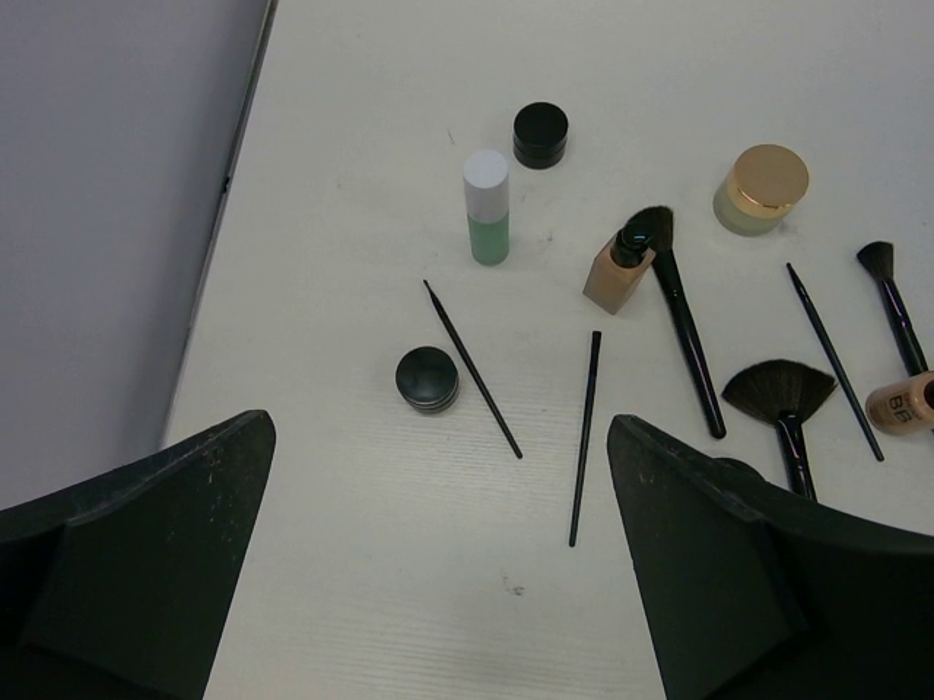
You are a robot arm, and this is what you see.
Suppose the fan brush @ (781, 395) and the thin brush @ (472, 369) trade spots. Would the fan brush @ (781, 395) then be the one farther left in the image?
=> yes
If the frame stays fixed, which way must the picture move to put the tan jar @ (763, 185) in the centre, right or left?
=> left
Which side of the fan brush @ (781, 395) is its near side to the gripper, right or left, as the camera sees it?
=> left
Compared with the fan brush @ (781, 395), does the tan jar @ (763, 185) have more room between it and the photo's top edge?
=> no
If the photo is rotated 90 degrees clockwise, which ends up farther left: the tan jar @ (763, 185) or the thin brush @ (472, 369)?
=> the thin brush
